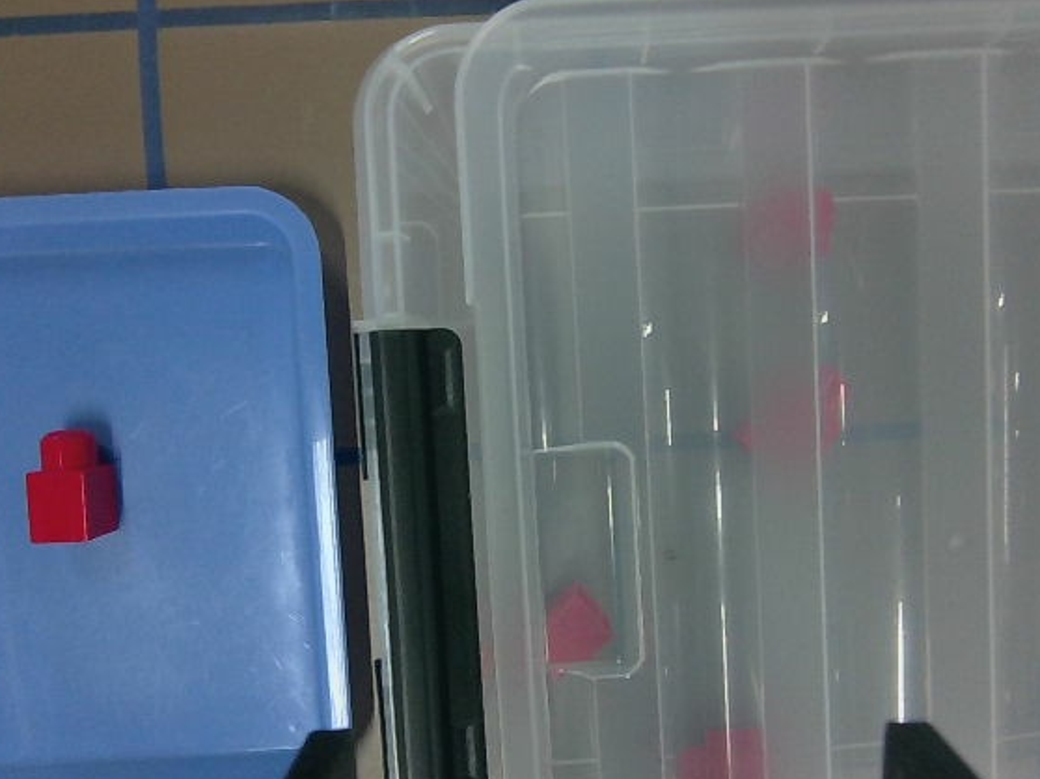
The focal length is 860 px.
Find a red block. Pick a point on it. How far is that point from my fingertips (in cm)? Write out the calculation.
Where the fingertips would meet: at (614, 743), depth: about 16.0 cm
Red block: at (71, 491), depth: about 44.2 cm
Ahead = object depth - fingertip depth = 44.2 - 16.0 = 28.2 cm
Right of the fingertips: about -25.8 cm
Down from the fingertips: about -2.7 cm
Total distance = sqrt(ahead^2 + right^2 + down^2) = sqrt(28.2^2 + (-25.8)^2 + (-2.7)^2) = 38.3 cm
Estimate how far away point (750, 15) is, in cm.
26.6
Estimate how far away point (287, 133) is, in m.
0.457
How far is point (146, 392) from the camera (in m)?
0.467
